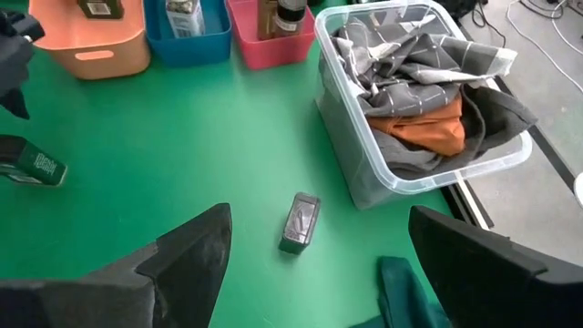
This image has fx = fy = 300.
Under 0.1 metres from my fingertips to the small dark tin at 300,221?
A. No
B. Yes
A
